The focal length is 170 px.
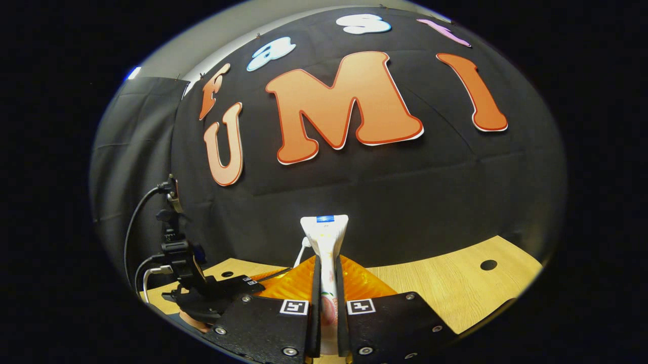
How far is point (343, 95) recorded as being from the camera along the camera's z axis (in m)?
0.302

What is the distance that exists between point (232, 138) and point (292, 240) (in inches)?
16.00

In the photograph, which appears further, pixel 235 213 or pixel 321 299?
pixel 235 213

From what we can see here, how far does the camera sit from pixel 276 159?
1.278ft

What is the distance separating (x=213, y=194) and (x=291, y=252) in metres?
0.412

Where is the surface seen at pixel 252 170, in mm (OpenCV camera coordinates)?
(-210, -52, 426)

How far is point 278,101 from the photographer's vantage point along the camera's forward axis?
1.174ft

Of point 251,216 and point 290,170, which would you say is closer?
point 290,170

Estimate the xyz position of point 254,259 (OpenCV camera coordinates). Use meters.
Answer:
(-0.267, 0.310, 0.508)

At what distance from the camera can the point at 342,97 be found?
30.4 cm

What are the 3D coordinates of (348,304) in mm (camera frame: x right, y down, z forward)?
(11, 67, 60)

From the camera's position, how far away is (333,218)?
6.53 inches

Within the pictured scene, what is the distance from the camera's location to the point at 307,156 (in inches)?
14.10

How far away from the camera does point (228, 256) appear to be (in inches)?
22.81

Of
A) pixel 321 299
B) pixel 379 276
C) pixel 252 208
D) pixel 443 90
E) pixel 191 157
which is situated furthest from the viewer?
pixel 191 157

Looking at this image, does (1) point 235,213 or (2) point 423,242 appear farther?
(1) point 235,213

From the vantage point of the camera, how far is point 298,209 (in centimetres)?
39.4

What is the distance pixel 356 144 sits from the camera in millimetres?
317

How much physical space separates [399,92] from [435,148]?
15.3 cm

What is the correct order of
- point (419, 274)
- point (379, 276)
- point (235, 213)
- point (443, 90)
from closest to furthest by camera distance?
point (443, 90) < point (419, 274) < point (379, 276) < point (235, 213)

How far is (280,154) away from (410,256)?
43.3cm

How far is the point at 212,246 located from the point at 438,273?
2.797 ft

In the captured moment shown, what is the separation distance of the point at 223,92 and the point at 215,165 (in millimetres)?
354
